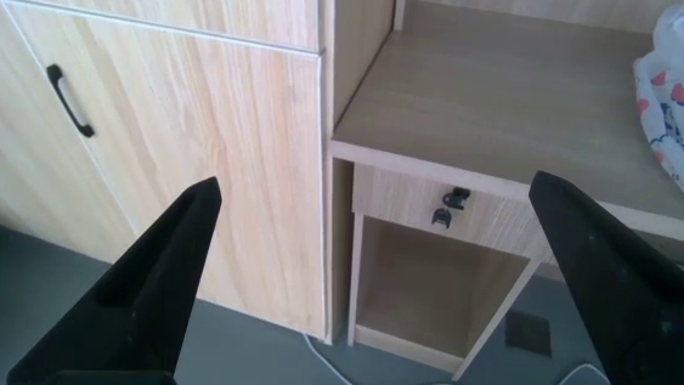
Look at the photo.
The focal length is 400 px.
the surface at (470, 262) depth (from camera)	103 cm
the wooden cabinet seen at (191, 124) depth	55 cm
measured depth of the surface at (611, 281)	9 cm
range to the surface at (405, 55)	64 cm
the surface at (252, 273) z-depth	81 cm
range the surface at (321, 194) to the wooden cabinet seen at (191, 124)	21 cm
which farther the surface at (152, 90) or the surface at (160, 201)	the surface at (160, 201)
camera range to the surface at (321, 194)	58 cm
